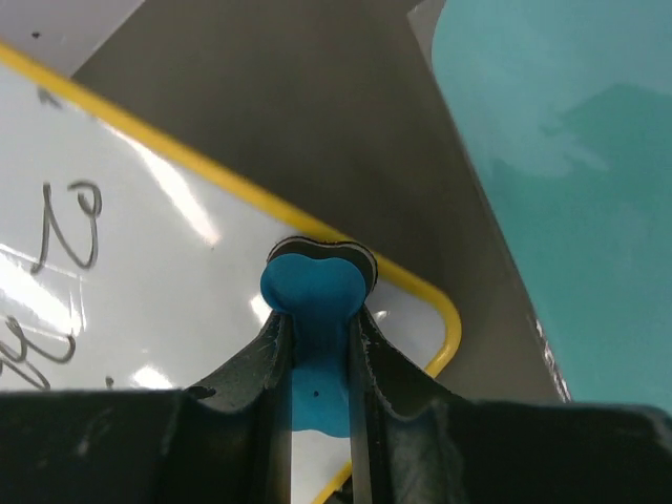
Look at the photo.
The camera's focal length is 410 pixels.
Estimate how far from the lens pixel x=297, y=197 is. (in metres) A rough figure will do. 0.22 metres
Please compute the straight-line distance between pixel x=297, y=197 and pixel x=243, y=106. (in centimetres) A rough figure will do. 7 centimetres
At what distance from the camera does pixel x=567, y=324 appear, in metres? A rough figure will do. 0.15 metres
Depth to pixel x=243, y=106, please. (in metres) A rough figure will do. 0.24 metres
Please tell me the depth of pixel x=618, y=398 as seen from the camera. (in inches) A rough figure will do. 6 inches
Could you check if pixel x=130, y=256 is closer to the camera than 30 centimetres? yes
